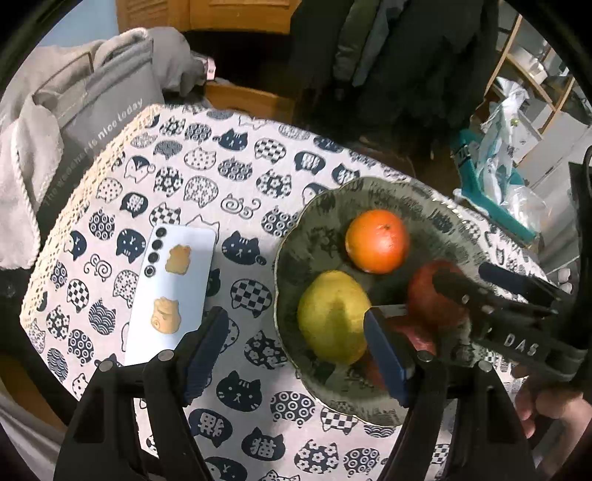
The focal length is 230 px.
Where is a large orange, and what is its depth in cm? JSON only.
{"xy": [377, 238], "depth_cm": 19.7}
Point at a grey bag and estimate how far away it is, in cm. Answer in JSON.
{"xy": [130, 89], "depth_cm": 21.8}
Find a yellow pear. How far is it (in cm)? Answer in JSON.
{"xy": [333, 304], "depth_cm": 16.0}
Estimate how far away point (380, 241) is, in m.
0.197
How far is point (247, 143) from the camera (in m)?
0.266
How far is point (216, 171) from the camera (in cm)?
25.0
